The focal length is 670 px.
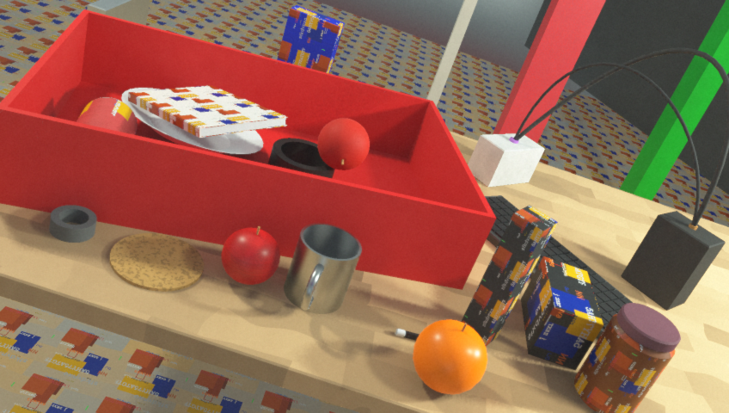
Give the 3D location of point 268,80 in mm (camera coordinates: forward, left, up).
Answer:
(1145, 164, 215)

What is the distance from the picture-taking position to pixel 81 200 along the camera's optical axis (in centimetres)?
78.6

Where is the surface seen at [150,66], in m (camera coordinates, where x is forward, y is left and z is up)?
(1.108, 0.354, 0.231)

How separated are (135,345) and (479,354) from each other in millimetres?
1131

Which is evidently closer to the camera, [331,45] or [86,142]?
[86,142]

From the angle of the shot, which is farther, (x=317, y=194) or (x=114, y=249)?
(x=317, y=194)

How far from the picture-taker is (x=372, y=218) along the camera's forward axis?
84.8 cm

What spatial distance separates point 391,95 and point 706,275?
66.2cm

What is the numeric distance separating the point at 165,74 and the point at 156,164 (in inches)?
15.55

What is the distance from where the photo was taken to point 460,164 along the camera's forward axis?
39.43 inches

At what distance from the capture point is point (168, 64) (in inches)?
43.71

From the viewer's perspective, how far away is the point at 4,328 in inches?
59.92

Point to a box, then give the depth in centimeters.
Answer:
(508, 272), 77.7 centimeters

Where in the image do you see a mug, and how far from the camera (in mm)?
(321, 268), 743 mm

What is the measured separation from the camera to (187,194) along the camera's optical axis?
79.9 cm

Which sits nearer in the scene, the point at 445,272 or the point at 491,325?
the point at 491,325

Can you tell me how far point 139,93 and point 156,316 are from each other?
420 millimetres

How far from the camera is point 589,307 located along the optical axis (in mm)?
835

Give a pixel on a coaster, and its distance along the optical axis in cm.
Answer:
[156, 261], 76.7 cm

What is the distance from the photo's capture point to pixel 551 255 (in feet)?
3.498
